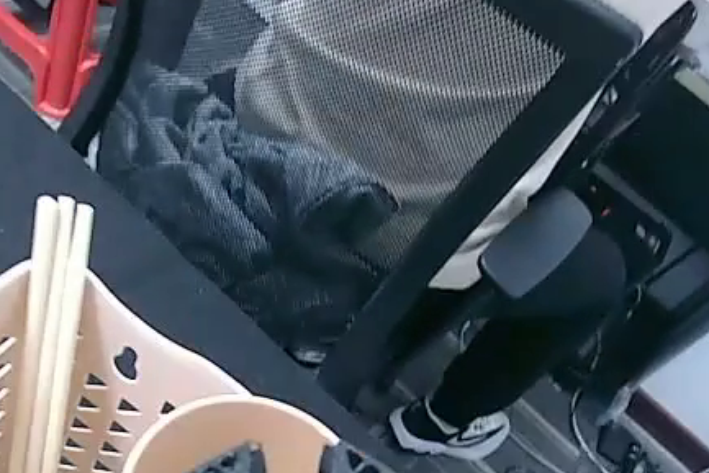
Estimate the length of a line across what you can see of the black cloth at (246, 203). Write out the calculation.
Real span ≈ 33.3 cm
Edges: (116, 108), (370, 293)
Span in the image = √((370 - 116)² + (293 - 108)²) = 314 px
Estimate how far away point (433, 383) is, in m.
1.24
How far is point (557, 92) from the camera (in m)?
0.50
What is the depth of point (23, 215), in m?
0.45
